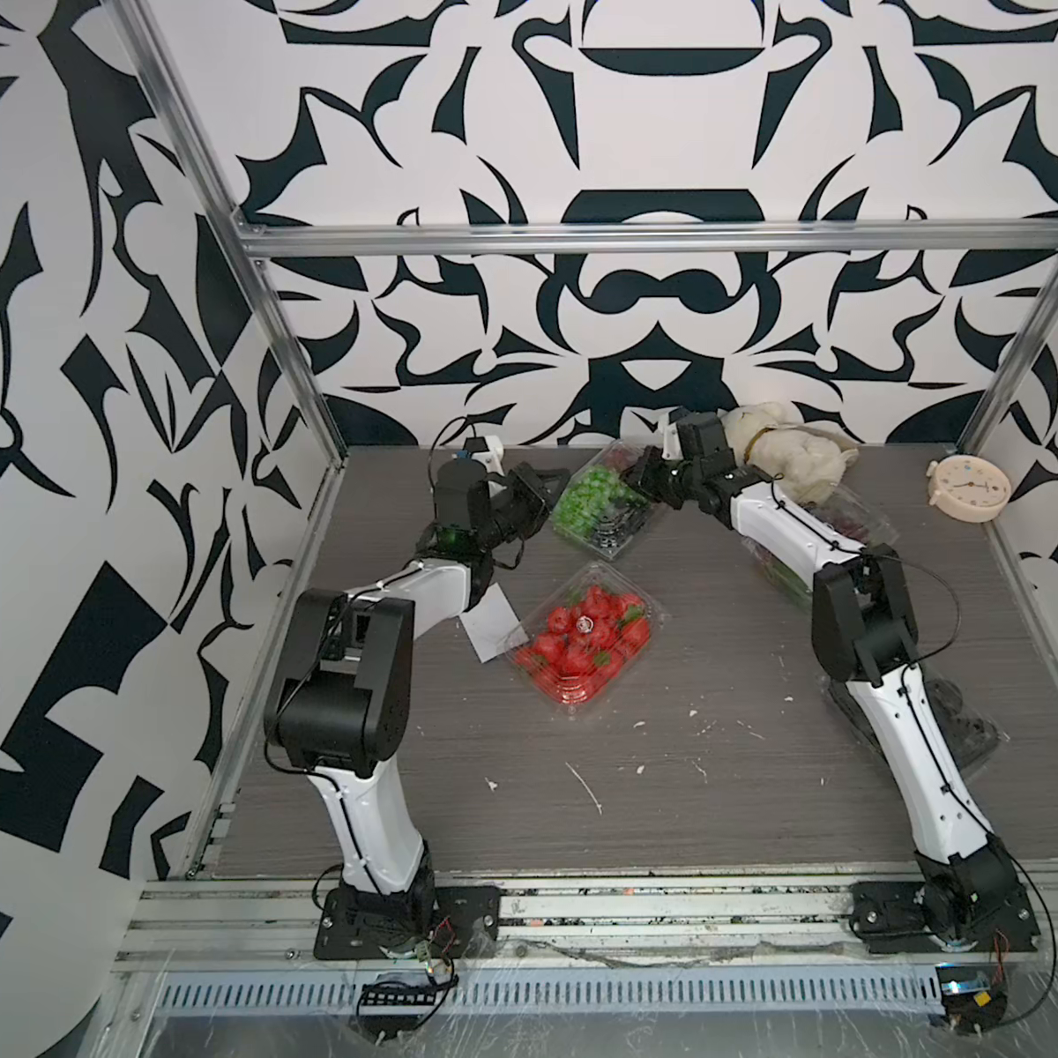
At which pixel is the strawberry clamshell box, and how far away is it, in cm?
(601, 627), 91.4 cm
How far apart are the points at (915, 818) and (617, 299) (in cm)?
80.5
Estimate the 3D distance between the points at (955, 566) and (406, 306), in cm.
96.8
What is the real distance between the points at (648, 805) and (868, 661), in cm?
34.7
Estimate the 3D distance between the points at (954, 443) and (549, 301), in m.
0.802
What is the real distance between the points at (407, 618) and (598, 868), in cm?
45.0
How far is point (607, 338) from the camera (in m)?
1.095
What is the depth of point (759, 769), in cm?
87.0
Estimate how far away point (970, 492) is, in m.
1.135
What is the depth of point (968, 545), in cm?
111.2
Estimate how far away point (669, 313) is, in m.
1.063
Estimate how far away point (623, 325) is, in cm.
107.7
